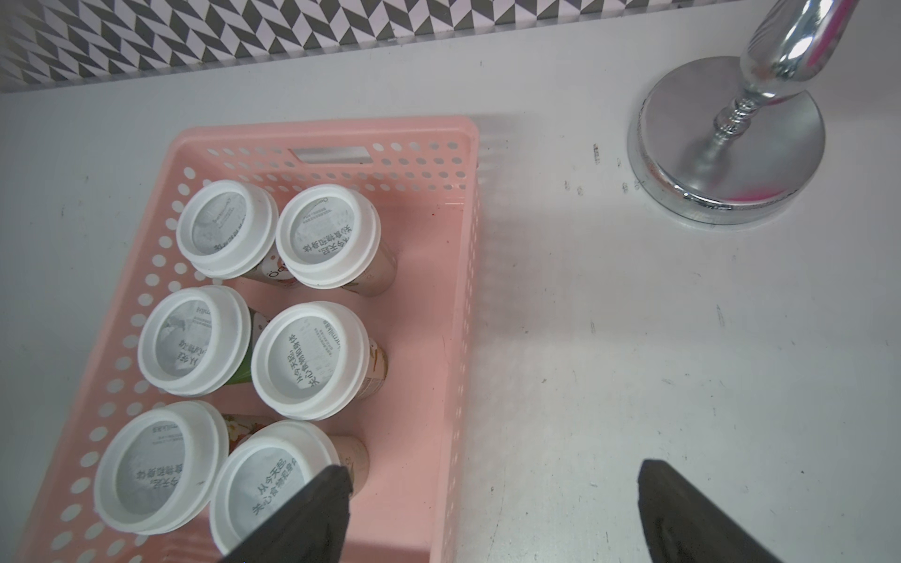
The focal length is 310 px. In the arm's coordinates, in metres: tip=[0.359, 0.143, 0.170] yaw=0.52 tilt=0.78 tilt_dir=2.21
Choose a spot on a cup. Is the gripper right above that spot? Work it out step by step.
Cup: at (274, 488)
Going straight down, the gripper lands at: (498, 430)
Gap right in the picture ≈ -0.128 m
Gap up in the picture ≈ -0.027 m
Picture right, in the arm's axes = (cos(yaw), sin(yaw)) = (cos(0.52), sin(0.52)) = (0.868, 0.497)
Picture up, in the arm's axes = (-sin(yaw), cos(yaw)) = (-0.497, 0.868)
Move = gap right × picture right + gap up × picture up = -0.128 × (0.868, 0.497) + (-0.027) × (-0.497, 0.868) = (-0.098, -0.087) m
New position = tip + move = (0.359, 0.143) + (-0.098, -0.087) = (0.261, 0.056) m
Length of the move = √((-0.098)² + (-0.087)²) = 0.131 m
Lined up (within 0.02 m)? 0.131 ≥ 0.02, so no
